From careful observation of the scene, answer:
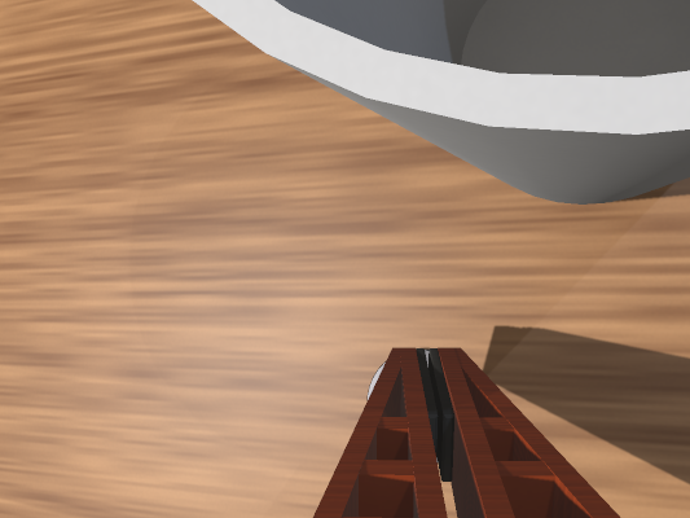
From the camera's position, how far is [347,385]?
0.474 feet

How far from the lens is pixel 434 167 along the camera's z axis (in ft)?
0.463

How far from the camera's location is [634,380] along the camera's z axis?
0.124 meters

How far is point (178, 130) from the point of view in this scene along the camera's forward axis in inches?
6.53

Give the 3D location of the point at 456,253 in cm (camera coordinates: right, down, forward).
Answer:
(2.5, -0.1, 13.8)

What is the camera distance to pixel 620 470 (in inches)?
4.86

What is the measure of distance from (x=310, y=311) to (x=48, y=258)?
8.3 centimetres

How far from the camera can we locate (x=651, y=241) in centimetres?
12.4

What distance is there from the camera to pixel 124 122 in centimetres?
17.2

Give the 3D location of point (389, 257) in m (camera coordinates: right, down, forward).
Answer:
(0.010, 0.000, 0.143)

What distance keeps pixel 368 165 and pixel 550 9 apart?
53 millimetres

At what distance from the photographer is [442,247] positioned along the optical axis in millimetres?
139

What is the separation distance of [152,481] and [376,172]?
98mm

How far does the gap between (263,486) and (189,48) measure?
4.57 inches

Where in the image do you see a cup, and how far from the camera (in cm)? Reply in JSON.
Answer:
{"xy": [518, 27], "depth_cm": 13.3}
